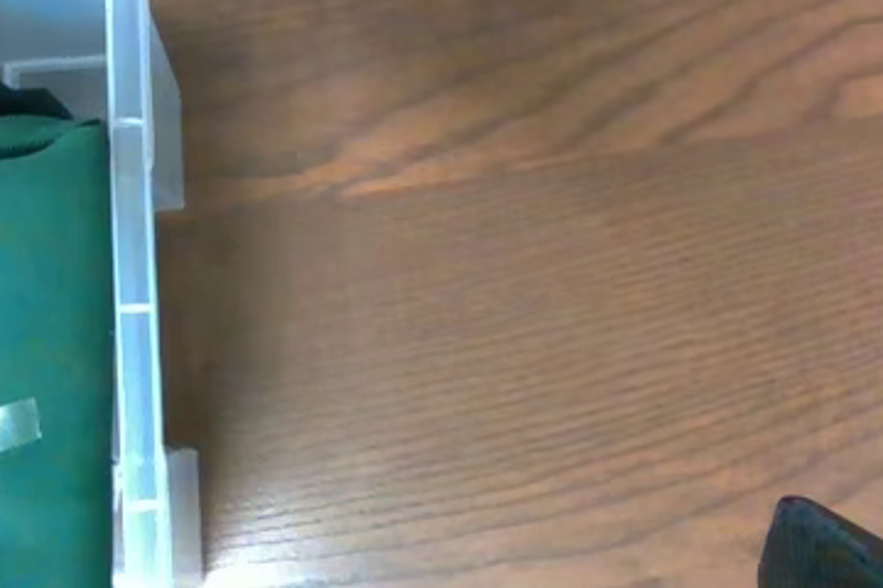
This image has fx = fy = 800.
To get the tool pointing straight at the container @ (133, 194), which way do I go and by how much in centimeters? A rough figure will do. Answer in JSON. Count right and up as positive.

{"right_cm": -6, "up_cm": 0}

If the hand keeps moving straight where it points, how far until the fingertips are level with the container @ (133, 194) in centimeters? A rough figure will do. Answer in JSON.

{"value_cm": 13}

